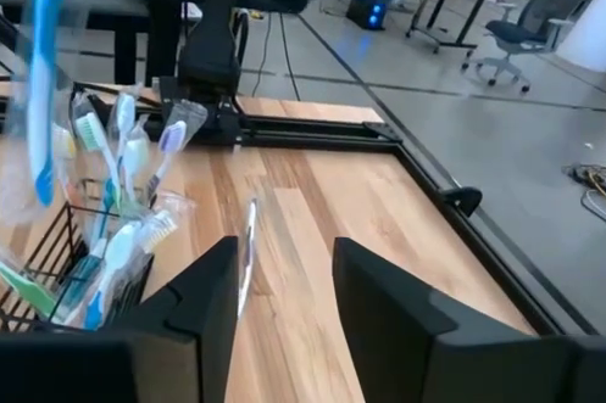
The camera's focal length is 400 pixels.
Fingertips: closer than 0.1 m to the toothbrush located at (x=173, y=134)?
no
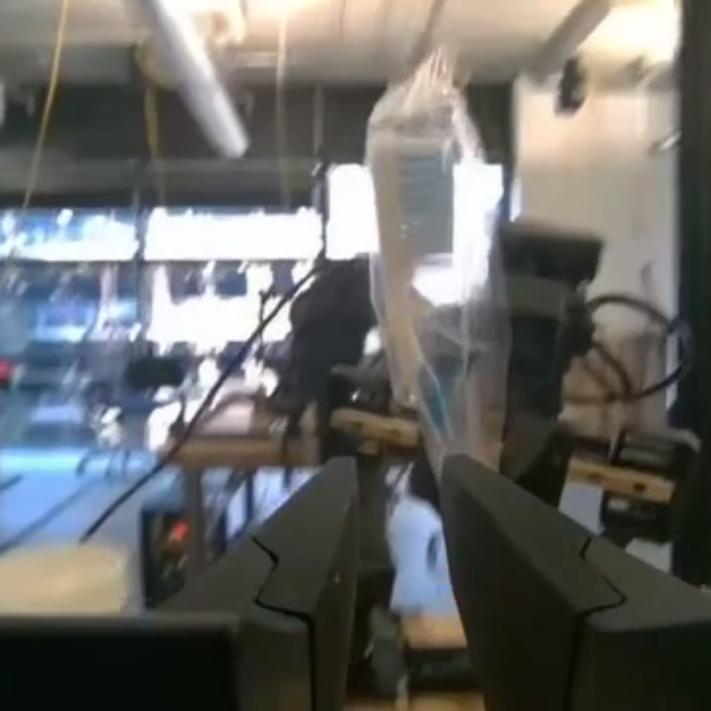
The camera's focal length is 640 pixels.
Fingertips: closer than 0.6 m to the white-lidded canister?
yes
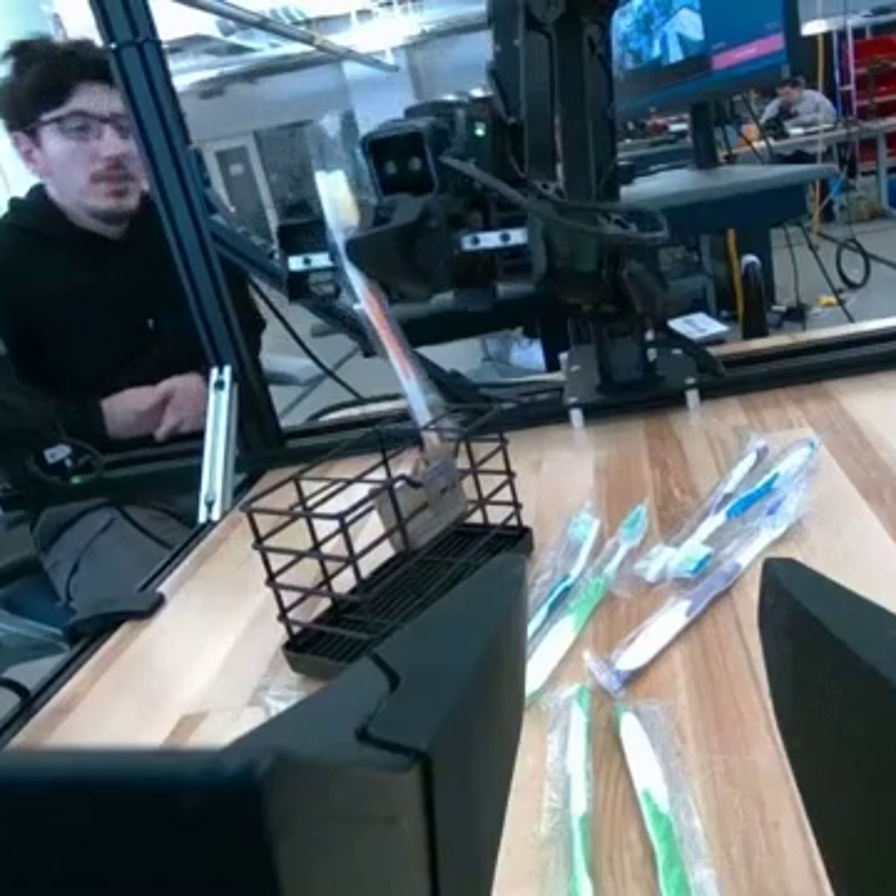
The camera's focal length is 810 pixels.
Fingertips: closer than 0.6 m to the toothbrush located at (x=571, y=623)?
yes
